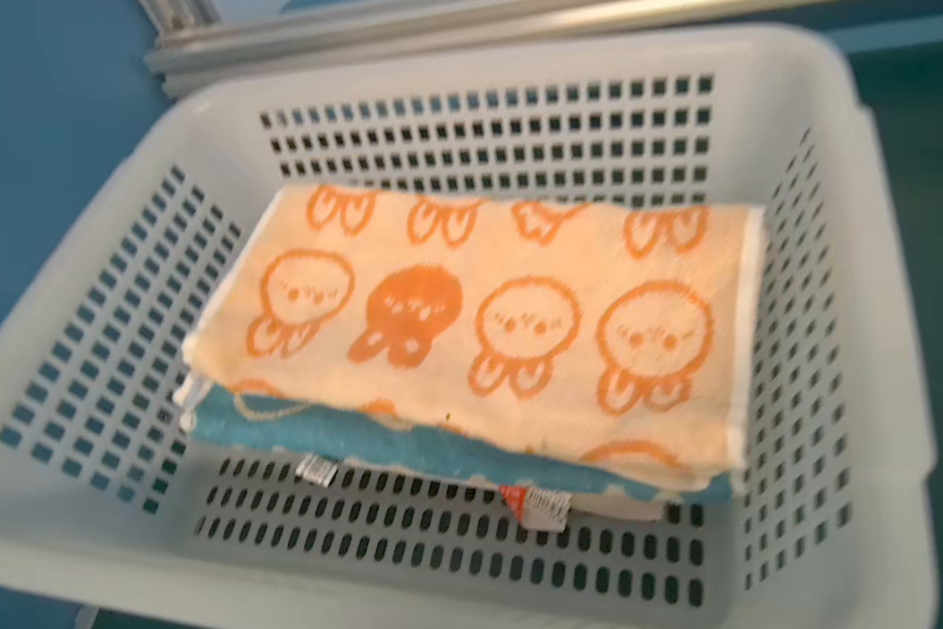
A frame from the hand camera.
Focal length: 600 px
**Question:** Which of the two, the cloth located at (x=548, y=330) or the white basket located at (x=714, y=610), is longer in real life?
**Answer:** white basket

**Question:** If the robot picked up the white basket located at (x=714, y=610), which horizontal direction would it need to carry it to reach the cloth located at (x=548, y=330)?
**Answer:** left

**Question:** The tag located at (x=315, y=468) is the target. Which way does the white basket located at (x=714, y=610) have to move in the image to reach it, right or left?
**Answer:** left

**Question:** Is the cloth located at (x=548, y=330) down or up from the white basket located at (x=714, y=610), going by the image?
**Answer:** up

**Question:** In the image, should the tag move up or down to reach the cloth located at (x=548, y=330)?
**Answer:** up

